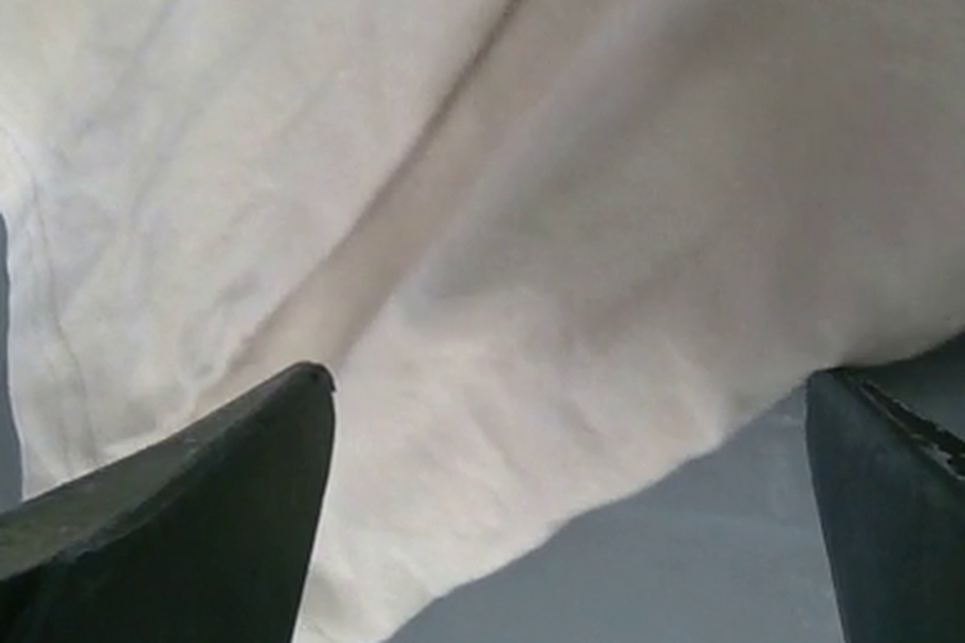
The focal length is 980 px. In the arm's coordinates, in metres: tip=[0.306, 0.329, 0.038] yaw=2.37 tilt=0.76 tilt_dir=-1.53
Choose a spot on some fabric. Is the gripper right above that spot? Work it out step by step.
Fabric: pixel (579, 43)
Going straight down, the gripper lands at: (613, 349)
Offset right in the picture ~ -0.004 m
Offset up in the picture ~ 0.050 m
Picture right, in the arm's axes = (cos(yaw), sin(yaw)) = (cos(2.37), sin(2.37)) = (-0.717, 0.697)
Picture up, in the arm's axes = (-sin(yaw), cos(yaw)) = (-0.697, -0.717)
Move = offset right * picture right + offset up * picture up = -0.004 * (-0.717, 0.697) + 0.050 * (-0.697, -0.717) = (-0.032, -0.039) m
Goal = tip + move = (0.306, 0.329) + (-0.032, -0.039) = (0.274, 0.290) m
Length of the move = sqrt((-0.032)**2 + (-0.039)**2) = 0.050 m
Lined up (within 0.02 m)? 0.050 >= 0.02, so no
